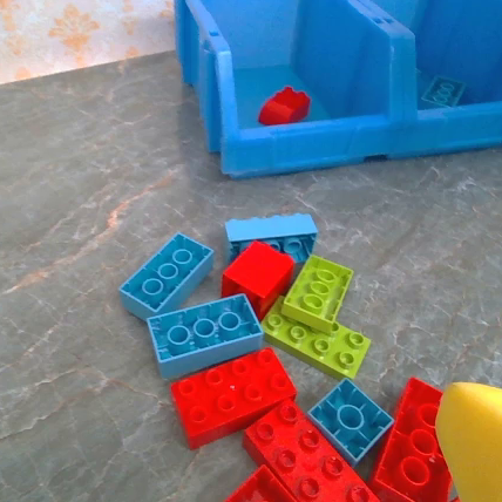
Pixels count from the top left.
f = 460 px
> Gust hitting the small blue studded brick at column 170, row 276 on its centre-facing side: would it move left or right in the photo?
left
> A vertical line starts at the photo's centre and slides sideways. To reach a side edge without ever crossing the long bright-blue plastic bin at column 374, row 27, which way should it slide, right or left?
left
> Using top-left origin pixel coordinates, which of the small red studded plastic brick at column 225, row 397 or the small blue studded brick at column 170, row 276 has the maximum vertical coordinate?
the small red studded plastic brick
